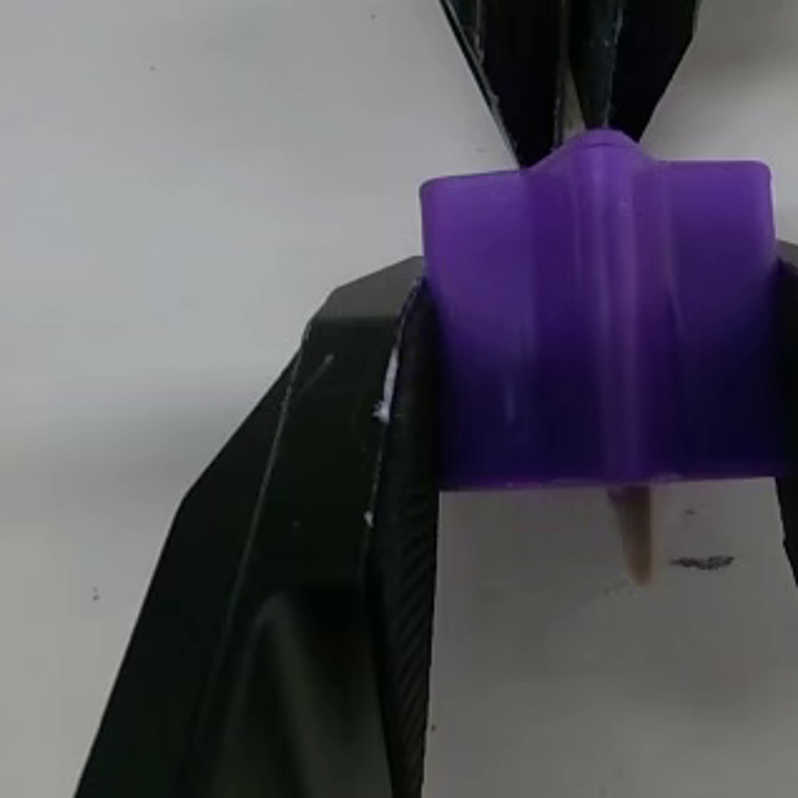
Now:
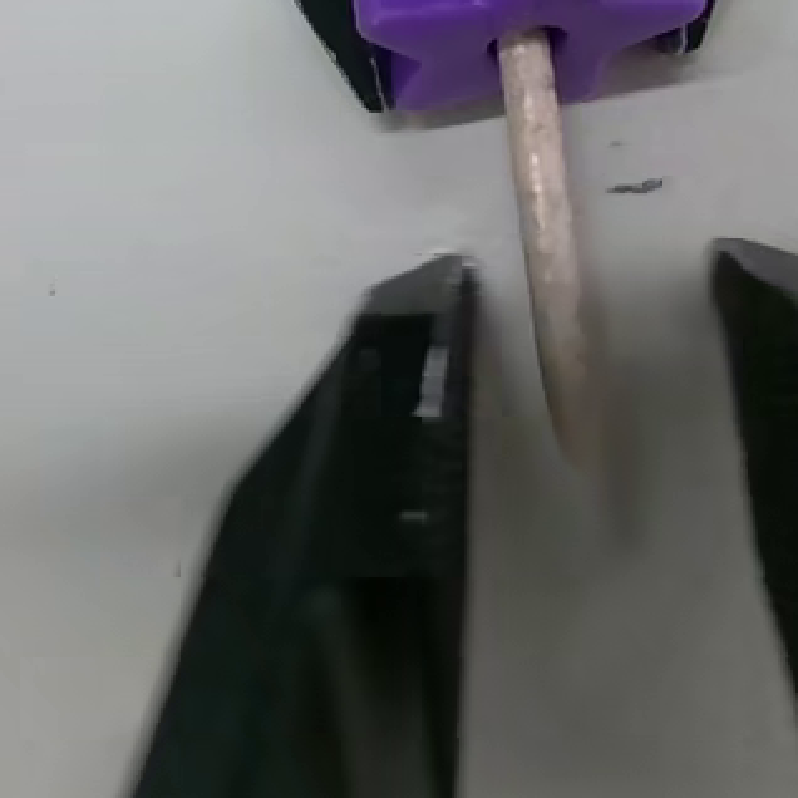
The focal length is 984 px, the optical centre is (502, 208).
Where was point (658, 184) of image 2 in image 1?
[724, 562]
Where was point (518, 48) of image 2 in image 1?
moved
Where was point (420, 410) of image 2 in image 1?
on the gripper
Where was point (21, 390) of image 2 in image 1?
[50, 701]
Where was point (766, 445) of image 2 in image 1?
on the gripper
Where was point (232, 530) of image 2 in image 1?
on the gripper
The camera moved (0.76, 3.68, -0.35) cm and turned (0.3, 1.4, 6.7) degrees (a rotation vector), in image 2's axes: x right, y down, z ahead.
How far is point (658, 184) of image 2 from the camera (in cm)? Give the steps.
Same point in image 1: (724, 562)
Lens distortion: small
With the camera's turn undone = (724, 562) rotated by (-0.3, -1.4, -6.7) degrees = (739, 539)
Parallax in y = 539 - 184 = 355 px
Pixels from centre = 539 - 208 = 331 px
Depth = (focal length × move down - pixels from centre × move ahead) / parallax = (984 × 3.68 - 331 × (-0.35)) / 355 = (3621.12 - (-115.85)) / 355 = 3736.97 / 355 = 10.5 cm
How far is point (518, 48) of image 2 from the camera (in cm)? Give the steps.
Same point in image 1: it moved, so can't triangulate
Depth ≈ 9.4 cm
